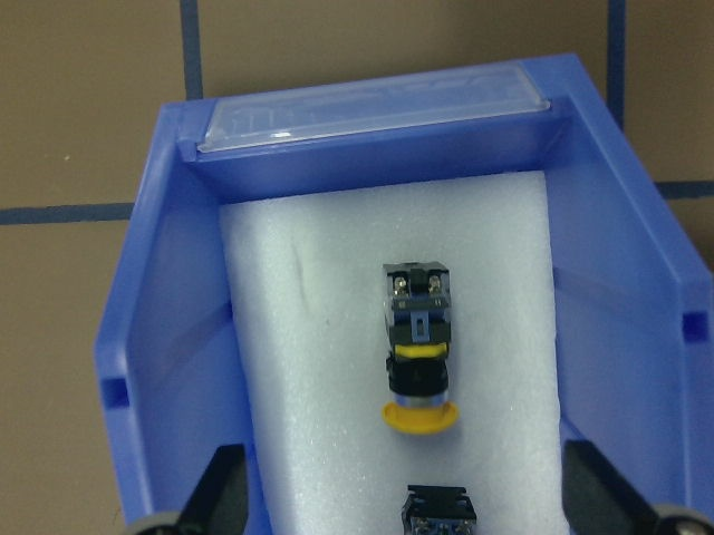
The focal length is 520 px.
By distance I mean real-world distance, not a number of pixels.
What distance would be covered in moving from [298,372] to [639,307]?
17.0 centimetres

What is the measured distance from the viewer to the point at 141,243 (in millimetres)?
197

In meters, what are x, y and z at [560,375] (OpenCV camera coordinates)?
(0.108, 0.057, 0.278)

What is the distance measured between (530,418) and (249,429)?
0.154 meters

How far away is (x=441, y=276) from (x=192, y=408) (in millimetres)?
125

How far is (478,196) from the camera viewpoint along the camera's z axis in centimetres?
27.0

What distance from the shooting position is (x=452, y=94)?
0.778ft

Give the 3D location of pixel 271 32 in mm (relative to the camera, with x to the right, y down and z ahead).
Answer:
(-50, -133, 290)

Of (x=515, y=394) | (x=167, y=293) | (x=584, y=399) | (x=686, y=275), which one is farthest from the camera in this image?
(x=515, y=394)

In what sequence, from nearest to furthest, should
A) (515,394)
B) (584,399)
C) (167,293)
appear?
(167,293), (584,399), (515,394)

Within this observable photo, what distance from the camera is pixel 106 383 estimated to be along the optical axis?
6.75 inches

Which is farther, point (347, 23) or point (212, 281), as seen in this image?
point (347, 23)

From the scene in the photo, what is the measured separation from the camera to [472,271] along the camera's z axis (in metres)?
0.273

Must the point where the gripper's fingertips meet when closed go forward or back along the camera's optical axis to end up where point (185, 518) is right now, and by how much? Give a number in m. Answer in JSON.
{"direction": "back", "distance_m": 0.049}

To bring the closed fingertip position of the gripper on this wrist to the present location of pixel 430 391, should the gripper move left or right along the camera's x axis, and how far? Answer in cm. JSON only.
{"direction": "right", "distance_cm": 2.1}

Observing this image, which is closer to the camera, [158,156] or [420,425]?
[158,156]

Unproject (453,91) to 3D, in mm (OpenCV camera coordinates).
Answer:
(43, -82, 238)

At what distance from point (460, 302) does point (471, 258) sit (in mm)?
25

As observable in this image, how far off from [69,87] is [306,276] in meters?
0.176

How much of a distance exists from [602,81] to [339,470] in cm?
26.3

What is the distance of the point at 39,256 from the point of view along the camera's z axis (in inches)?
12.16

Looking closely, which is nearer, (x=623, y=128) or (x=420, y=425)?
(x=420, y=425)

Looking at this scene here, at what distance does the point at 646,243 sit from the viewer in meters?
0.179

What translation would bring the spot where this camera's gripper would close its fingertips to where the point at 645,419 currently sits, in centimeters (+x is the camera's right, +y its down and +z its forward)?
(9.4, -0.1, 3.3)

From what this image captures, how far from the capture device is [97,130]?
0.979ft

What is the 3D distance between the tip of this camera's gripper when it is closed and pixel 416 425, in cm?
9.8

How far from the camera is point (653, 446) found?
7.47 inches
